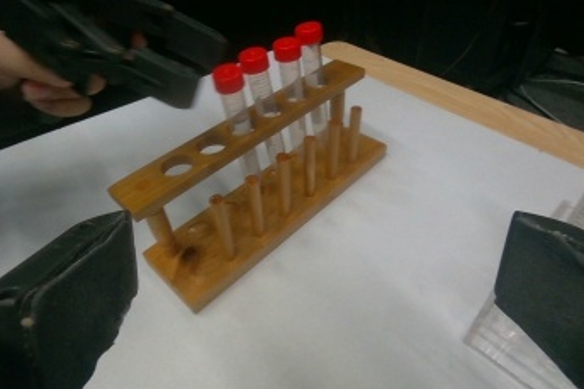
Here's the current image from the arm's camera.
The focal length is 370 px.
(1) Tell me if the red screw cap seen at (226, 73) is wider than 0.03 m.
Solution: no
